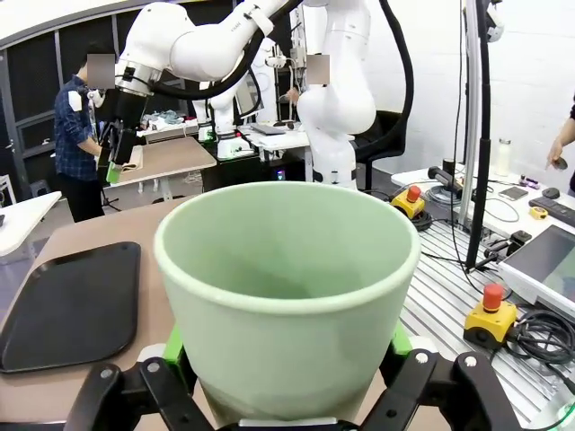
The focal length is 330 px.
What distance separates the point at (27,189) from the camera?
384.5 centimeters
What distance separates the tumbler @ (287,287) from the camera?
14.8 centimeters
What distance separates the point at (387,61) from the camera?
311.9 centimeters
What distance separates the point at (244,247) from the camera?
13.7 centimeters
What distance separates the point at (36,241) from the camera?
293.7 centimeters
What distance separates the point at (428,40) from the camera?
251.1 centimeters
